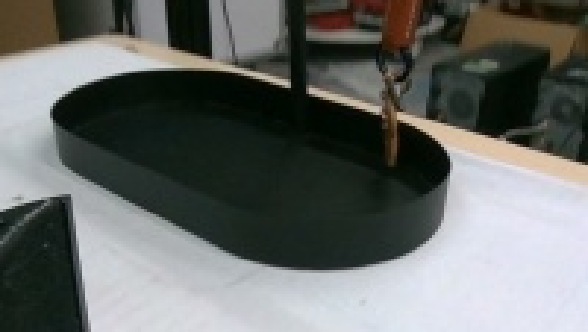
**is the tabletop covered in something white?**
yes, the tabletop has a white surface.

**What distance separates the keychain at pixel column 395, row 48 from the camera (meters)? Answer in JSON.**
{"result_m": 0.34}

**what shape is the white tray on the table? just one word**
black

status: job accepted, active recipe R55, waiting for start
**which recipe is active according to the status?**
the active recipe is R55.

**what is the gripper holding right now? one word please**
nothing

